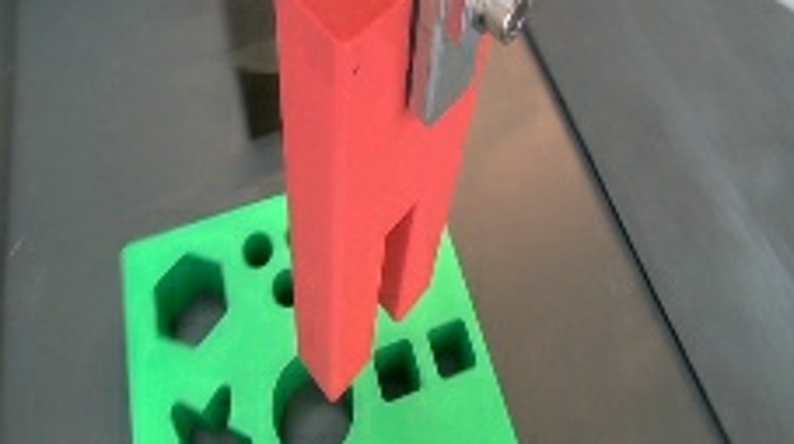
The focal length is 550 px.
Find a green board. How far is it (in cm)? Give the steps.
Pixel: (424, 431)
Endpoints: (131, 412), (497, 392)
Size in pixels = √((497 − 131)² + (412 − 392)²) = 367 px
True size ≈ 23.5 cm
Distance from the camera = focal length × true size ÷ size in pixels = 550 × 23.5 ÷ 367 = 35.2 cm
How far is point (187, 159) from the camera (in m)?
0.484
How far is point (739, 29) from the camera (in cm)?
42.9
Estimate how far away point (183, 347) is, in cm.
36.3
